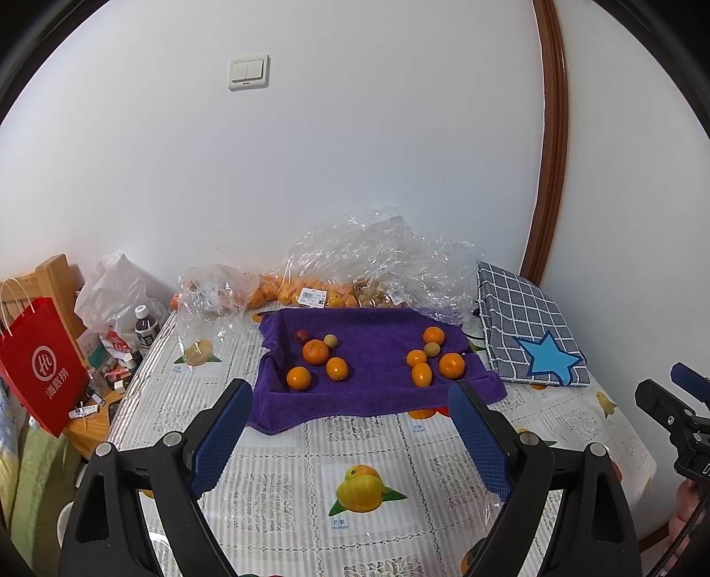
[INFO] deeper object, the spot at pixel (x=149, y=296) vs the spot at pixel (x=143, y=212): the spot at pixel (x=149, y=296)
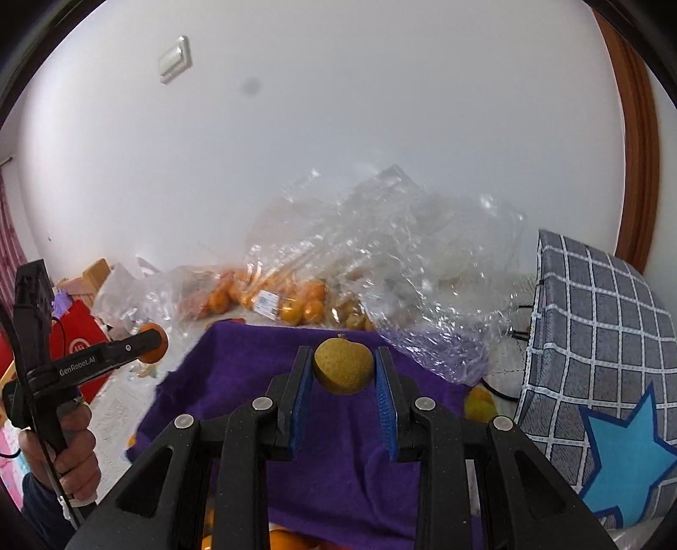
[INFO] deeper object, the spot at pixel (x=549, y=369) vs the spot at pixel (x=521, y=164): the spot at pixel (x=521, y=164)
